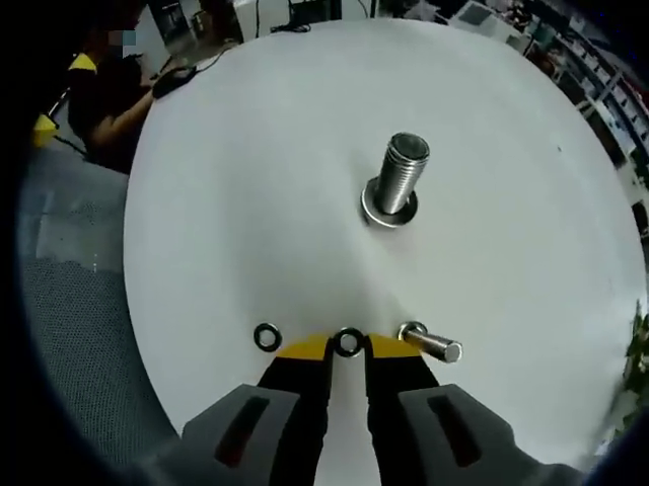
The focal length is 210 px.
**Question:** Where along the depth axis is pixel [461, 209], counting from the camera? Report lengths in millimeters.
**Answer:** Around 145 millimeters.

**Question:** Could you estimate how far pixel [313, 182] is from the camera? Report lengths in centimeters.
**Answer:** Around 15.2 centimeters.

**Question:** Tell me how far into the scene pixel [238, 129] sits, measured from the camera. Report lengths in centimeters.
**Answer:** Around 17.2 centimeters.

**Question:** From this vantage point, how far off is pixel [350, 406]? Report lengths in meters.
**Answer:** Around 0.108 meters.

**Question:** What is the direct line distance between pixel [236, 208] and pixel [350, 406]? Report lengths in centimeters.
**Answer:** Around 16.1 centimeters.

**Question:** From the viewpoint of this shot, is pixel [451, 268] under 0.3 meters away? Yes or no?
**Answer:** Yes.

